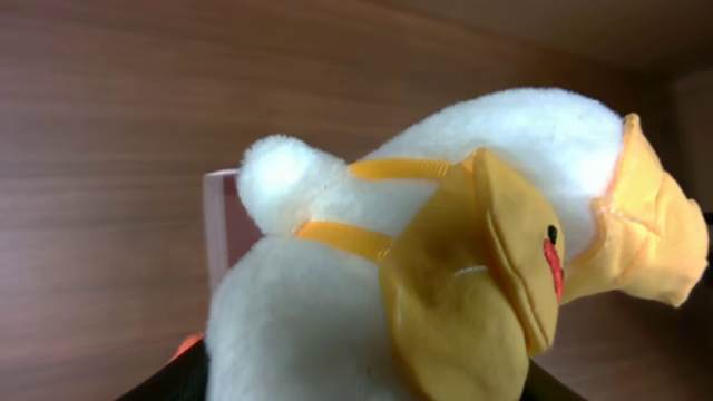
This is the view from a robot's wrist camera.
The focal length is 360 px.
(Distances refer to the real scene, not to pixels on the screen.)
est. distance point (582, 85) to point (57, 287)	757 millimeters
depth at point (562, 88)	592 millimeters
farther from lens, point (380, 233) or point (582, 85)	point (582, 85)
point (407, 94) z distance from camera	458 millimeters
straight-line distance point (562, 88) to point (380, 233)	649 millimeters
